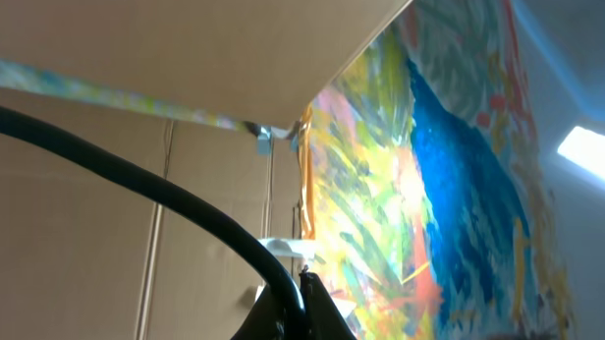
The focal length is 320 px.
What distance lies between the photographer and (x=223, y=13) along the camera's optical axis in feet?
1.849

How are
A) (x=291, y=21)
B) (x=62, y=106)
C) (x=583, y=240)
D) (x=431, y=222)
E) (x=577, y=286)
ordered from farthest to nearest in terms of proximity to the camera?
(x=583, y=240) → (x=577, y=286) → (x=431, y=222) → (x=62, y=106) → (x=291, y=21)

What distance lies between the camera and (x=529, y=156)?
1.519 meters

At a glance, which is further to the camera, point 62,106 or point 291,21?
point 62,106

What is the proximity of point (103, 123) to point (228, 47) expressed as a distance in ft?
1.466

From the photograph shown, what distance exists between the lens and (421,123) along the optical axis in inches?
51.21

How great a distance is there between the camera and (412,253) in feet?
3.664

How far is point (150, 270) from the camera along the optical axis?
795mm

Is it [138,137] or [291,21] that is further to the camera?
[138,137]

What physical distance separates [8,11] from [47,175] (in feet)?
1.188

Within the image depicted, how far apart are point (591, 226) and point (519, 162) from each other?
51.8 cm

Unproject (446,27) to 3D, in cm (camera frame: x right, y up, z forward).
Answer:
(69.2, 68.7, 153.6)

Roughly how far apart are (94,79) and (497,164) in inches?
60.24

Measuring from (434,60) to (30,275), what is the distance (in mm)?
1586

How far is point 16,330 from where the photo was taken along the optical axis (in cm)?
66.9

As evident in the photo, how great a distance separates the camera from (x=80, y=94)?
0.839m

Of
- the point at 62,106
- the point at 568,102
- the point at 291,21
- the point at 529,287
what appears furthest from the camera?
the point at 568,102

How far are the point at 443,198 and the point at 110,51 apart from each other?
1.169m

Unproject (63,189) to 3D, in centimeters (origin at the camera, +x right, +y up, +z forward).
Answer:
(-58.5, -4.7, 76.8)

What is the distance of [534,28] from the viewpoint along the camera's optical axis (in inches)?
73.16

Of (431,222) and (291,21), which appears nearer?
(291,21)

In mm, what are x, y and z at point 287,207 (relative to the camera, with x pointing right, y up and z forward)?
(-47, -116, 978)

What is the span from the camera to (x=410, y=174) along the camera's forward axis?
120.5 cm
